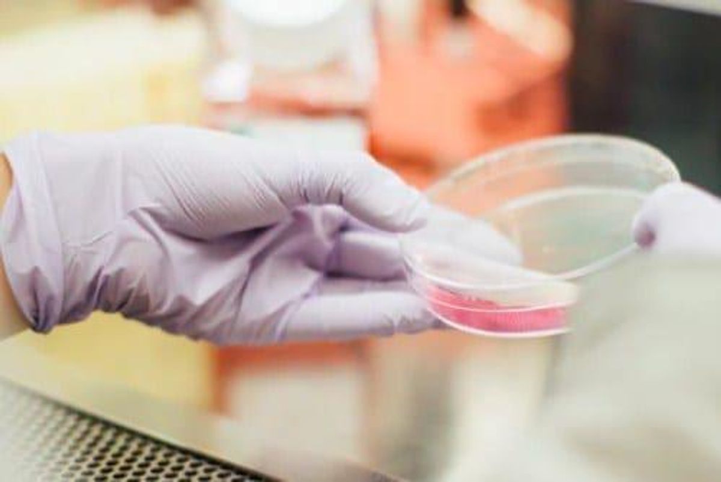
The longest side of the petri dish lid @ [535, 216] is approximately 4 inches.
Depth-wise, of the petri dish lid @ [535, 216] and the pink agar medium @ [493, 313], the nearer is the pink agar medium.
